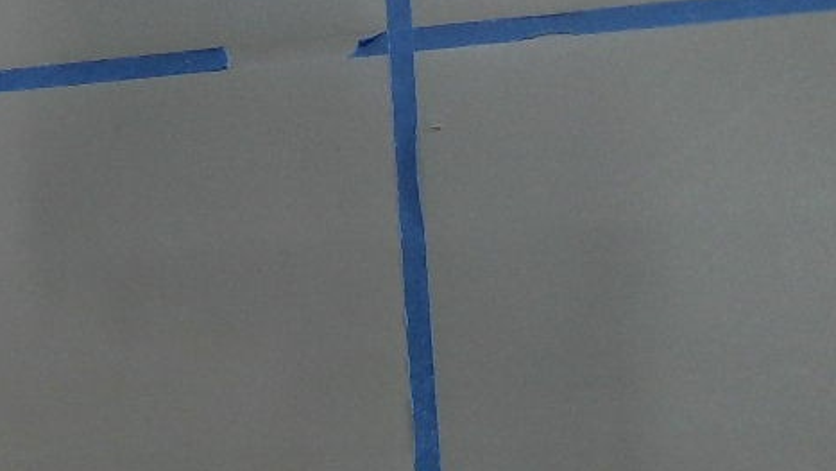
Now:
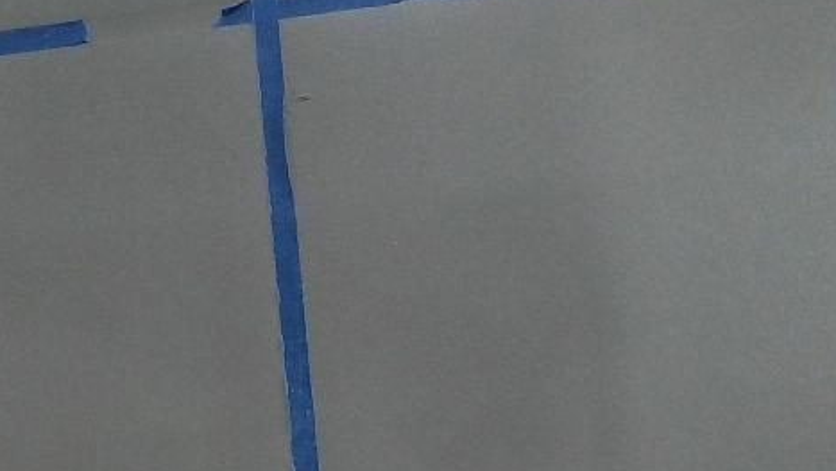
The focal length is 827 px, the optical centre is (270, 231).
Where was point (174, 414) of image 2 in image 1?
[301, 428]
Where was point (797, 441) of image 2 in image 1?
out of view
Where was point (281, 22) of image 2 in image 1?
[416, 54]
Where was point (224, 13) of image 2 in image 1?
[361, 44]
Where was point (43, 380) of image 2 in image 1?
[175, 390]
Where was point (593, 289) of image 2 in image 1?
[720, 325]
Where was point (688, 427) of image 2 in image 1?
[813, 465]
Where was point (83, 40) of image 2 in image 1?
[223, 66]
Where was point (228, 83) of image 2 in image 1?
[362, 111]
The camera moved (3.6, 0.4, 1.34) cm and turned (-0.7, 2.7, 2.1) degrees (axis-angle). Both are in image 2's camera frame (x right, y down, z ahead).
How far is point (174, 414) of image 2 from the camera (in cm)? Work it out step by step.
In image 1: (301, 428)
Lens distortion: small
With the camera's turn undone = (301, 428) rotated by (0.7, -2.7, -2.1) degrees = (269, 417)
Parallax in x = 269 − 174 = 95 px
Pixels from centre = 269 − 270 = -1 px
Depth = (focal length × move right − pixels from centre × move ahead) ÷ parallax = (827 × 3.6 − (-1) × 1.34) ÷ 95 = (2977.2 − (-1.34)) ÷ 95 = 2978.54 ÷ 95 = 31.4 cm
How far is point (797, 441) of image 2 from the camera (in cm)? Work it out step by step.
In image 1: out of view, so can't triangulate
Estimated depth ≈ 29.2 cm
